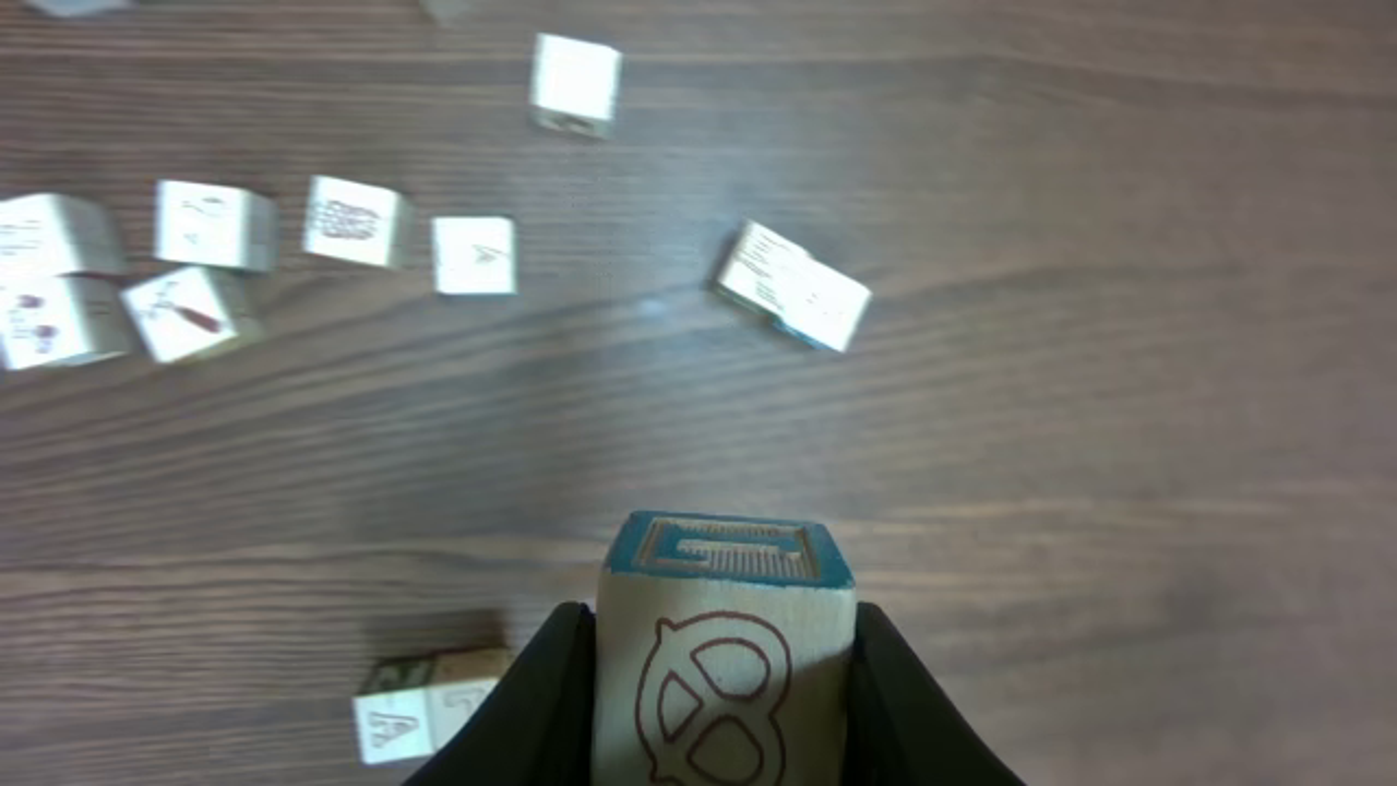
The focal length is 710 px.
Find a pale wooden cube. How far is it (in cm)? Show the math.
Location: (725, 592)
Edge pixels: (598, 647), (851, 655)
Apparent size = √((851 - 598)² + (655 - 647)²) = 253 px
Actual size ≈ 2.8 cm
Distance from the camera = focal length × actual size / apparent size = 710 × 2.8 / 253 = 7.9 cm
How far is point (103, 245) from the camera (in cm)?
28.5
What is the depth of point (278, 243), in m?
0.304
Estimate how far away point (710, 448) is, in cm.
33.8
